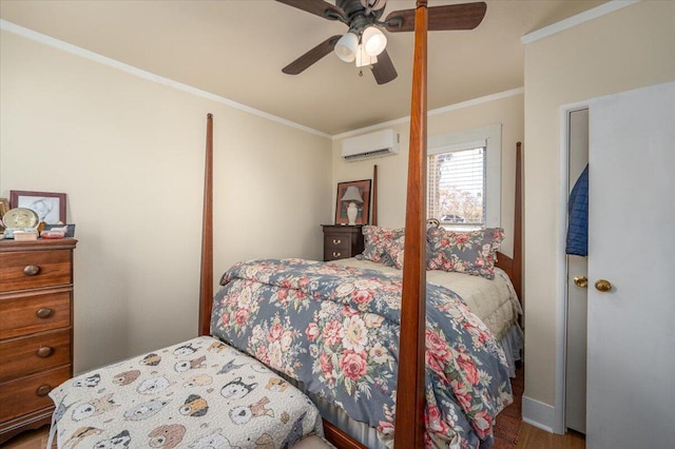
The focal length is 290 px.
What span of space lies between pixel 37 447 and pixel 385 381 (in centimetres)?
202

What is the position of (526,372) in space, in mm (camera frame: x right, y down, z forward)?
(1184, 927, 1833)

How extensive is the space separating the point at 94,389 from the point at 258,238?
2.14 meters

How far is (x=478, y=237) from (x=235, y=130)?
8.36 ft

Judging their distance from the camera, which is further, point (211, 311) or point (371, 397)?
point (211, 311)

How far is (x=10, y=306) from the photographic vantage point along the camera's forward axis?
1549mm

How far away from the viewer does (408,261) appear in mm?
888

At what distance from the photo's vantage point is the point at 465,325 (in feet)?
3.77

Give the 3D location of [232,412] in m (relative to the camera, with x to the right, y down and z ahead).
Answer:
(-0.37, 0.67, 1.04)

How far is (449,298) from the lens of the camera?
130 cm

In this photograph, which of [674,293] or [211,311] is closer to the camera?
[674,293]

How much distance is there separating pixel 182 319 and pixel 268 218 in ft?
4.30

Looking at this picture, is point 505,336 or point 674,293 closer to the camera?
point 674,293

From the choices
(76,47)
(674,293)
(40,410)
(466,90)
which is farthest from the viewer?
(466,90)

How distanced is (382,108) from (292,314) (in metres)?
2.50

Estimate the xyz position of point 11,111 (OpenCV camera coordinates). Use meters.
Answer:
(-2.07, -0.72, 1.86)

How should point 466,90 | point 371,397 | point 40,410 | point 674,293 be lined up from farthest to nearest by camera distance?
point 466,90 > point 40,410 > point 674,293 > point 371,397

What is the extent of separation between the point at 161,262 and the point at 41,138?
1.17m

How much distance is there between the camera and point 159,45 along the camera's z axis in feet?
6.77

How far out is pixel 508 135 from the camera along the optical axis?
2.69 metres

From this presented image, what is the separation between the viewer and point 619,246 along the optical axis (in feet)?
4.77

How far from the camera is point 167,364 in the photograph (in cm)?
137

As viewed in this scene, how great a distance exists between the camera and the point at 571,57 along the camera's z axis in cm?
171
